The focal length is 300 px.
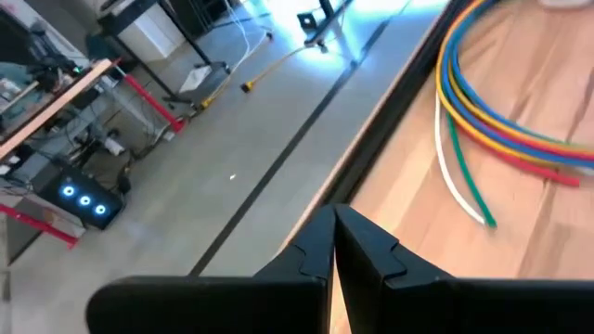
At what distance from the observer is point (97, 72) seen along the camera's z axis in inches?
85.95

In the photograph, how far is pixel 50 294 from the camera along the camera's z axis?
1.975 meters

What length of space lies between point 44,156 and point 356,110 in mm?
2342

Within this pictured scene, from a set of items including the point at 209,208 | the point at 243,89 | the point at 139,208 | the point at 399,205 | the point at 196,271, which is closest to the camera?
the point at 399,205

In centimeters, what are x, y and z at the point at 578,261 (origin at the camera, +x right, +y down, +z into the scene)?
(17.0, 5.5, 18.1)

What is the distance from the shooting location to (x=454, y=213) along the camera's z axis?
0.235 metres

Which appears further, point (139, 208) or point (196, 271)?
point (139, 208)

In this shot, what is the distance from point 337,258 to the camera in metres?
0.092

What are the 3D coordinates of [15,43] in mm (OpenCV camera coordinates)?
(-2208, -985, 2310)

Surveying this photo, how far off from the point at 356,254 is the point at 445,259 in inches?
6.99

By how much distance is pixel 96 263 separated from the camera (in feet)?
6.402

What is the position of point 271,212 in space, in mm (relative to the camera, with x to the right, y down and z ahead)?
(-142, 215, 1504)

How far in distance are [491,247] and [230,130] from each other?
7.118 feet

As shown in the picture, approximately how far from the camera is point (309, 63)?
2335mm

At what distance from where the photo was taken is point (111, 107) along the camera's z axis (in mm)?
2722

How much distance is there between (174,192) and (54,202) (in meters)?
0.769

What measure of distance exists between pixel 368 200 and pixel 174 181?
6.951 feet

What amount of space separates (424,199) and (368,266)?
212 mm

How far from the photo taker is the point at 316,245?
0.072 m

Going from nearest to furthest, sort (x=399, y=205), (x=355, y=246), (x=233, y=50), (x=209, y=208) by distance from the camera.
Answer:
1. (x=355, y=246)
2. (x=399, y=205)
3. (x=209, y=208)
4. (x=233, y=50)

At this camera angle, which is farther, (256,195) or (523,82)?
(256,195)

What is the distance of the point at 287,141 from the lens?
1.822 metres

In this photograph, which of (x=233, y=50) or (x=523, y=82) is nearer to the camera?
(x=523, y=82)
